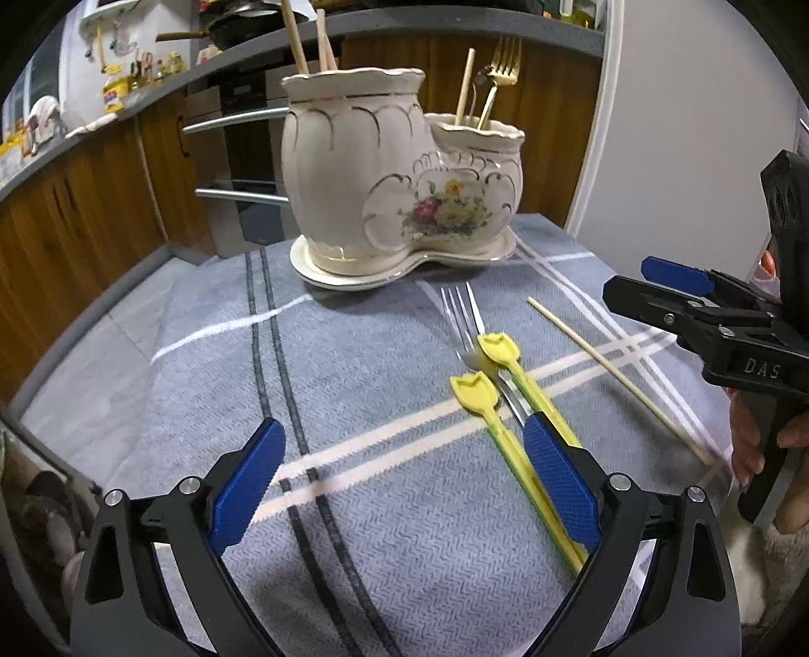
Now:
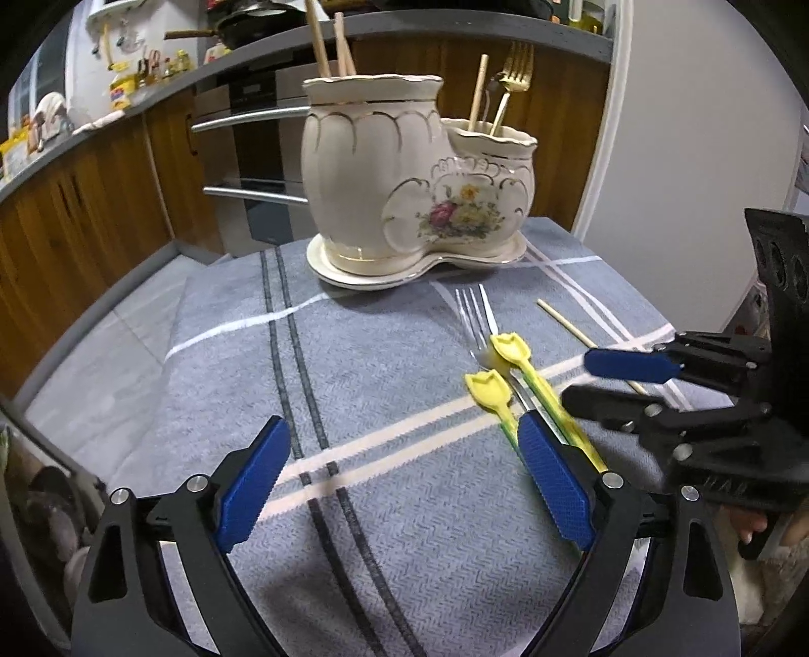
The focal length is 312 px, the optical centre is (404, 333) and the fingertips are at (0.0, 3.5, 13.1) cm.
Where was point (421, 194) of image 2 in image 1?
[403, 191]
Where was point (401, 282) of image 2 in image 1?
[385, 281]
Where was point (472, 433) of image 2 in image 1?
[458, 438]
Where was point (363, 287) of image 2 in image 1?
[347, 288]
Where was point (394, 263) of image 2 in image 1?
[377, 262]
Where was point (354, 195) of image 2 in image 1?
[334, 193]
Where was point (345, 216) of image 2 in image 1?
[325, 215]
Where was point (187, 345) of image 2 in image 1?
[171, 349]
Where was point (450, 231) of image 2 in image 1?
[435, 228]
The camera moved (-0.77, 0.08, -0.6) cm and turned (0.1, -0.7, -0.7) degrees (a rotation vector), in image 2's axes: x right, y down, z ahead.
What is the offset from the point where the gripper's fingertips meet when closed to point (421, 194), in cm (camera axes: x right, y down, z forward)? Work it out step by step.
Match in image 1: (403, 191)
Lens distortion: too large to triangulate
Estimated depth ~ 17.0 cm
Right of the camera ~ 1.0 cm
Down from the camera ~ -8.2 cm
From the fingertips = (right, down, depth) - fingertips = (1.0, -8.2, 17.0) - (0.0, 3.5, 13.1) = (1.0, -11.7, 3.9) cm
Would the fingertips close on that exact spot? no
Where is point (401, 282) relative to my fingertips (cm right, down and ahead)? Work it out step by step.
Match in image 1: (385, 281)
Lens distortion: small
With the camera's turn undone = (385, 281) rotated by (-0.1, 0.7, 0.7) degrees = (389, 281)
Parallax in x = 389 - 401 = -12 px
Pixels from centre = 389 - 404 = -15 px
Depth = (focal length * move right - pixels from centre * move ahead) / parallax = (312 * (-0.77) - (-15) * (-0.6)) / (-12) = (-240.24 - 9) / (-12) = -249.24 / (-12) = 20.8 cm
Right of the camera = (x - centre x) * depth / focal length = (401 - 404) * 20.8 / 312 = -0.2 cm
Down from the camera = (y - centre y) * depth / focal length = (282 - 333) * 20.8 / 312 = -3.4 cm
From the fingertips = (right, down, depth) - fingertips = (-0.2, -3.4, 20.8) - (0.0, 3.5, 13.1) = (-0.2, -6.9, 7.7) cm
Would the fingertips close on that exact spot? no
